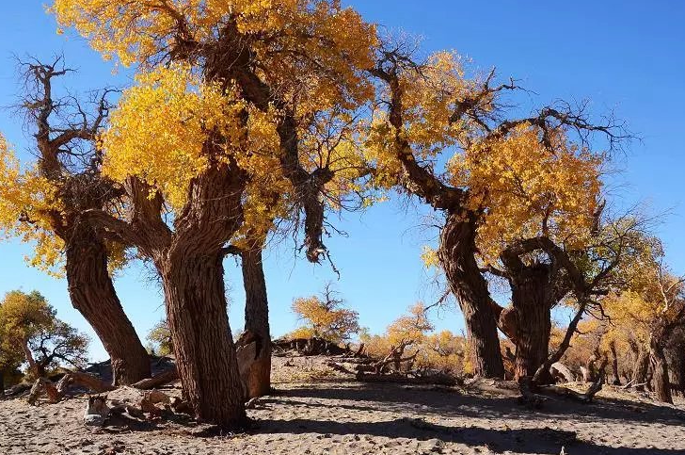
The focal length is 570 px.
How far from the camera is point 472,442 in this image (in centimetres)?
843

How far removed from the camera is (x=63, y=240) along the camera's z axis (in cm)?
1330

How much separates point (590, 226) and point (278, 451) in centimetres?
997

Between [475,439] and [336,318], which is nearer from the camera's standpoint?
[475,439]

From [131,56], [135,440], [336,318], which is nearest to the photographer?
[135,440]

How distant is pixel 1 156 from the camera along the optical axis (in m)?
12.8

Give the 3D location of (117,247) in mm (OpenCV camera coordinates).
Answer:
(-5666, 486, 14572)

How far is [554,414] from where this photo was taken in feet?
37.5

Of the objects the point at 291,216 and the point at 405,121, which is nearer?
the point at 291,216

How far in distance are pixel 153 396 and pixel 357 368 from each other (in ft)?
25.7

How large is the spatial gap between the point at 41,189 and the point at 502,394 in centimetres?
1138

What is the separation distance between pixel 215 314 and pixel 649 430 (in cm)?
809

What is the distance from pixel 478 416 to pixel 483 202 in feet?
17.5

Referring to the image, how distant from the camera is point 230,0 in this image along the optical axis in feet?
30.6

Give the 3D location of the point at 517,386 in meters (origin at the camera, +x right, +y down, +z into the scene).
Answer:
(4.16, 3.76, 13.34)

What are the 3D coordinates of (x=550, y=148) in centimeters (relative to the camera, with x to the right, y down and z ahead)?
(537, -204, 1424)

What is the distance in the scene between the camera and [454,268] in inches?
573

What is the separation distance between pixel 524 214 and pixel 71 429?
33.3ft

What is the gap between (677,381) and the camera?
87.4 ft

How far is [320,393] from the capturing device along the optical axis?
12.9 meters

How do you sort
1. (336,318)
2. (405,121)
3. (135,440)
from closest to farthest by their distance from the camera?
1. (135,440)
2. (405,121)
3. (336,318)

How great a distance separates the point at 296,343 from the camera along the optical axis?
2262 cm

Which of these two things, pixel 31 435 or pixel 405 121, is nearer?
pixel 31 435
